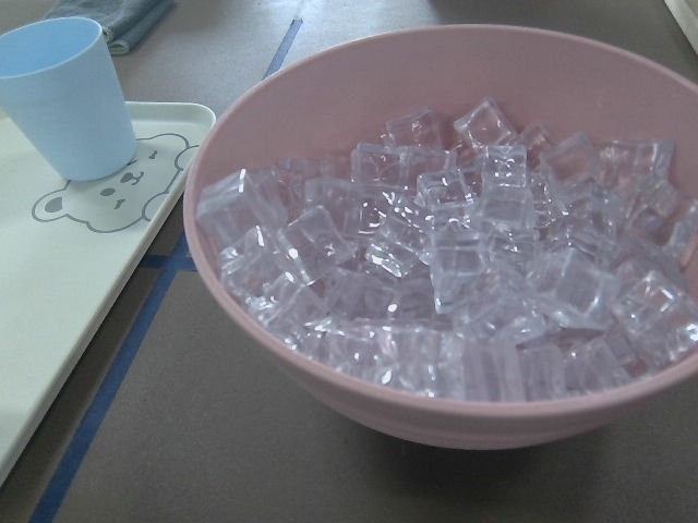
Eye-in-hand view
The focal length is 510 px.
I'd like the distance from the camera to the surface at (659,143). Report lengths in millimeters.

Roughly 199 mm from the viewpoint.

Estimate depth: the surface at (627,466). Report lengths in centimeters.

19.6 cm from the camera.

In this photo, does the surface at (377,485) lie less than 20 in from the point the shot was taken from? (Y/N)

Y

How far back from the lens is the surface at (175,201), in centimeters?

Close to 32.0 cm.

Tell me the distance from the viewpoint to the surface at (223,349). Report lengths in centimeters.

24.9 cm from the camera.

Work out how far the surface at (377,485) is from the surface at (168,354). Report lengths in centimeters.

Estimated: 12.0 cm.

